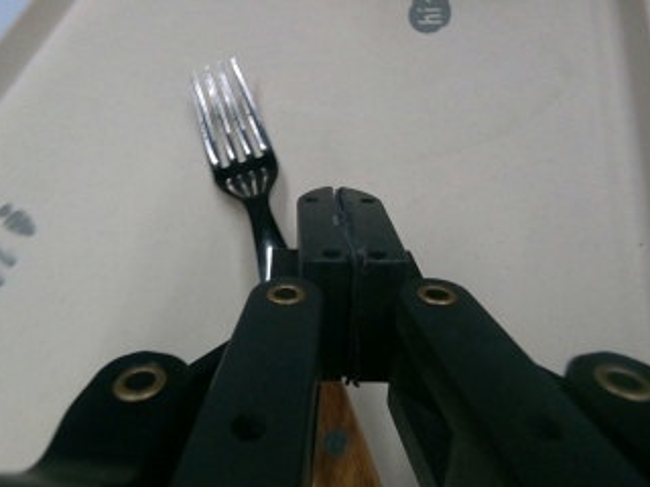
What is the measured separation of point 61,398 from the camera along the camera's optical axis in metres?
0.123

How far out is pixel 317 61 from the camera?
0.609 ft

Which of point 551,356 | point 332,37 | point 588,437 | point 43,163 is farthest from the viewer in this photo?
point 332,37

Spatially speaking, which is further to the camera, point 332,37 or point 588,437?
point 332,37

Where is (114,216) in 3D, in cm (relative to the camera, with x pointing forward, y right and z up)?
(15.2, -7.5, 1.0)

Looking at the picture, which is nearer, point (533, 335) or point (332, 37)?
point (533, 335)

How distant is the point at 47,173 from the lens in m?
0.163

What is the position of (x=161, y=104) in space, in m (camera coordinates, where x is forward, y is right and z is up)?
(0.178, -0.068, 0.057)

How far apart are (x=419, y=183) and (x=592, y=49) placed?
0.099 m

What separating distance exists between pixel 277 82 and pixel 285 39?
0.027 metres

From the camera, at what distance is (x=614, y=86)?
0.171 metres

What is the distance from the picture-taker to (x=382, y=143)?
0.534ft

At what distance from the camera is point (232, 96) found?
17.8 cm

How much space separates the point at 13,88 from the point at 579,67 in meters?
0.238

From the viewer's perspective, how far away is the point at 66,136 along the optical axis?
17.1cm

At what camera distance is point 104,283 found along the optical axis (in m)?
0.140

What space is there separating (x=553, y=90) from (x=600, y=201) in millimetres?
52

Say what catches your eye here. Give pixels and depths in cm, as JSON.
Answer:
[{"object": "fork", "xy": [238, 143], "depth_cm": 16.5}]
